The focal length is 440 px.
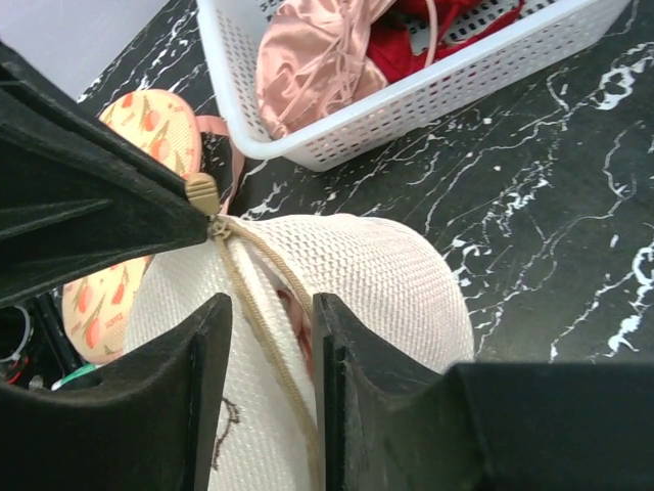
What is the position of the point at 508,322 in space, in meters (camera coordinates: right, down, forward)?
(0.134, 0.057, 0.338)

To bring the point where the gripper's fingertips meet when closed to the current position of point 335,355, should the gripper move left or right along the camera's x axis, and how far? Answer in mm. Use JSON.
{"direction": "right", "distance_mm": 21}

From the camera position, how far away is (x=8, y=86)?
0.109m

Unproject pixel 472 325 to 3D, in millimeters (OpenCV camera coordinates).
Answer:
(110, 61, 345)

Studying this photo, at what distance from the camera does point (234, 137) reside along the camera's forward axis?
1.144 ft

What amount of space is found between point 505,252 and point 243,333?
0.260m

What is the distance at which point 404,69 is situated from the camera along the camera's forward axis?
1.379ft

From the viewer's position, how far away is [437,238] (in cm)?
37.8

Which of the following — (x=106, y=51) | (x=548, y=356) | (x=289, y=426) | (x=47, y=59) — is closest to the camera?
(x=289, y=426)

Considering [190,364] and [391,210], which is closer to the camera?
[190,364]

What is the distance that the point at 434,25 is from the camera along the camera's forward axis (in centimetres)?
38.7

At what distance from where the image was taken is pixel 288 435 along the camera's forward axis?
0.162m

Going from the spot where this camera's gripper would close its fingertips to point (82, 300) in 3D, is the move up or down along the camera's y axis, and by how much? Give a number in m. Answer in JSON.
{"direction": "down", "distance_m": 0.037}

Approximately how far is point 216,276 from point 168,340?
0.071 m

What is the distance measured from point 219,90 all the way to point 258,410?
292mm

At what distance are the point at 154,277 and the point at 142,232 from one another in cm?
5.7

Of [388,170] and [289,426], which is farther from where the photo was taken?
[388,170]

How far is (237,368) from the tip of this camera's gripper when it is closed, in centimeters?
3.6

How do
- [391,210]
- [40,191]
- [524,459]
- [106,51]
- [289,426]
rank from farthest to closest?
[106,51], [391,210], [289,426], [40,191], [524,459]

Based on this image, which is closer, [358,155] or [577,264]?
[577,264]

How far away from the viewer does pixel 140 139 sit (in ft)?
1.545

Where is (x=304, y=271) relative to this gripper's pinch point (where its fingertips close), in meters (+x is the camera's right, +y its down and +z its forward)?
(0.010, -0.009, 0.020)

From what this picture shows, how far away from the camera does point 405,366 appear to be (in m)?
0.084

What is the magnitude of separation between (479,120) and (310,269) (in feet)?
0.979

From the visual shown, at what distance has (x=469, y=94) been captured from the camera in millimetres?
388

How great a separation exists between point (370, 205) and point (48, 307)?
39.4 cm

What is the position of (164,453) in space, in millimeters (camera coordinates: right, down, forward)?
(-26, 33, 69)
